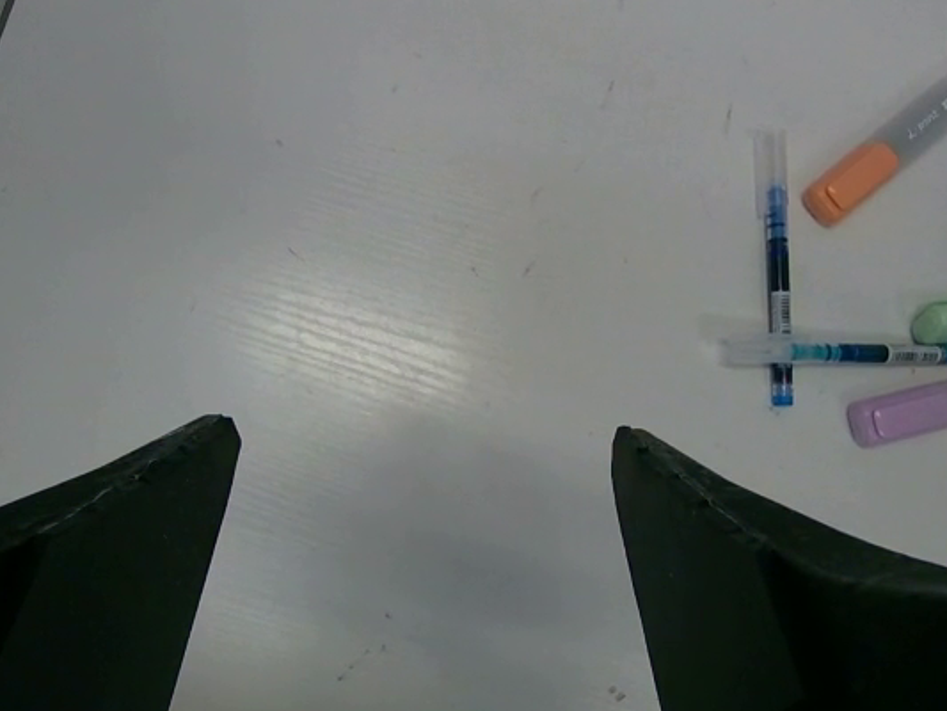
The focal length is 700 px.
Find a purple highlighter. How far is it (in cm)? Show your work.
Position in the image: (928, 407)
Opposite edges: (929, 384), (940, 429)
Apparent size = √((940 - 929)² + (429 - 384)²) = 46 px
Actual size ≈ 2.3 cm
Distance from the camera = focal length × actual size / apparent size = 700 × 2.3 / 46 = 35.0 cm
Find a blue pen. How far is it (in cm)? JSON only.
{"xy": [770, 141], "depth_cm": 36.0}
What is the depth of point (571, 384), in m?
0.347
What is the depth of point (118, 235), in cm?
34.4
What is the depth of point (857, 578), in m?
0.068
